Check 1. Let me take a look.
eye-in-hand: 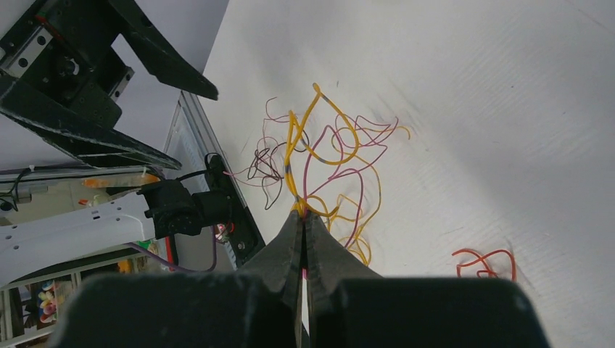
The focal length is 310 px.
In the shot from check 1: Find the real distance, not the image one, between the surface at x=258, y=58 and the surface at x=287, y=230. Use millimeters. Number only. 421
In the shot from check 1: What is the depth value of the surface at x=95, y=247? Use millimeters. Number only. 440
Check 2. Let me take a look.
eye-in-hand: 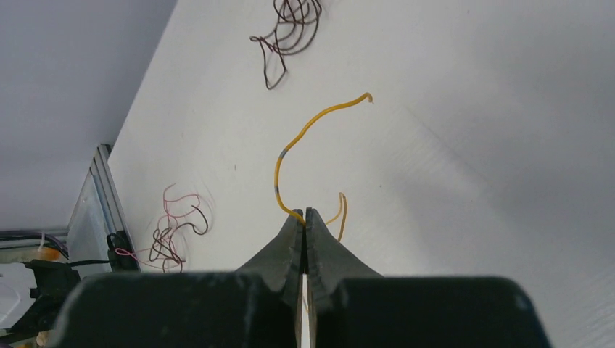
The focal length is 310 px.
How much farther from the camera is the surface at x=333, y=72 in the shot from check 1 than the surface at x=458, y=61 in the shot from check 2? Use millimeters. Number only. 153
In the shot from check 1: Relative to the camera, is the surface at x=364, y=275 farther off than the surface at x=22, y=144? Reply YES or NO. NO
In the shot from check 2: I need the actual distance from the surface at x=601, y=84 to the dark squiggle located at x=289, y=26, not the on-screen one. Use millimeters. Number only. 250
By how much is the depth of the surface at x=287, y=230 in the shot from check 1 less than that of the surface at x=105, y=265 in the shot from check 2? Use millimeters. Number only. 478
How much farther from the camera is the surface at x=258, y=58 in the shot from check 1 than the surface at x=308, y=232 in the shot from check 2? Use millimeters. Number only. 368
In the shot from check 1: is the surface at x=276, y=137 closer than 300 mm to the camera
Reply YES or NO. NO
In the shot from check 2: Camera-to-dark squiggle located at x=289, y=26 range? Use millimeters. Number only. 313
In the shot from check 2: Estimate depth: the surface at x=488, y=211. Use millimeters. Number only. 199
